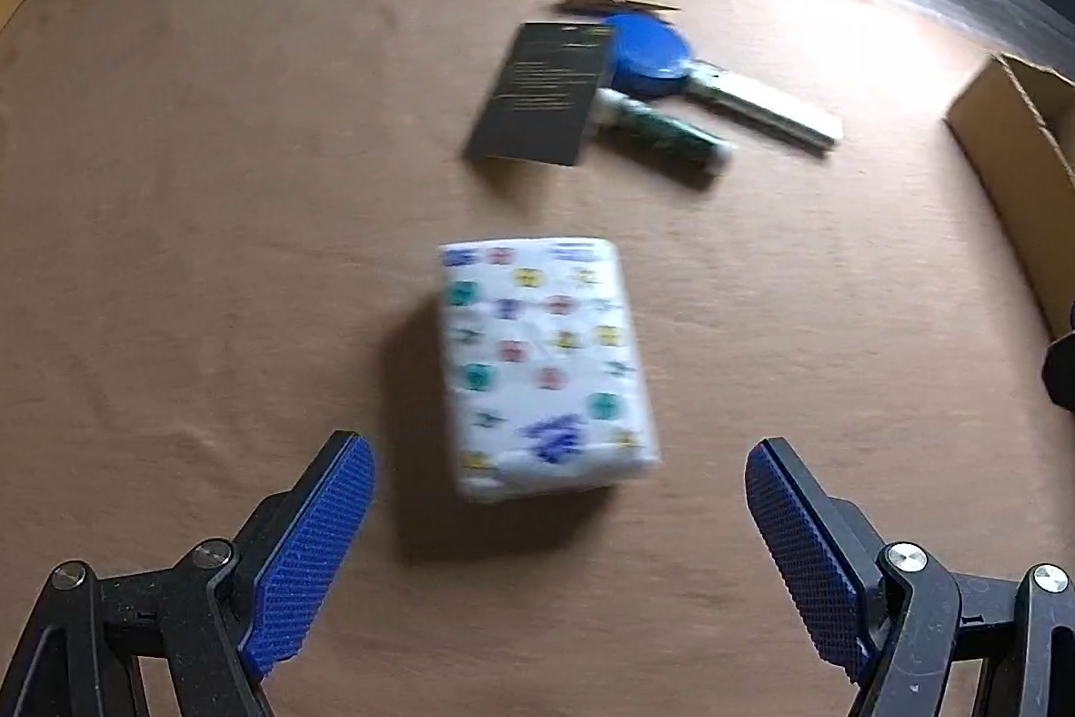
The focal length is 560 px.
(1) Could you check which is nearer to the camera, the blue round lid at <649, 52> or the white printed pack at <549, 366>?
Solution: white printed pack
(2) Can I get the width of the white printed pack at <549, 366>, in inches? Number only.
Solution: 2.2
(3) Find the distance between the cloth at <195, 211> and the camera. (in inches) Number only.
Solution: 7.2
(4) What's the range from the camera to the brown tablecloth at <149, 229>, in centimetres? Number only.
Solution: 17.5
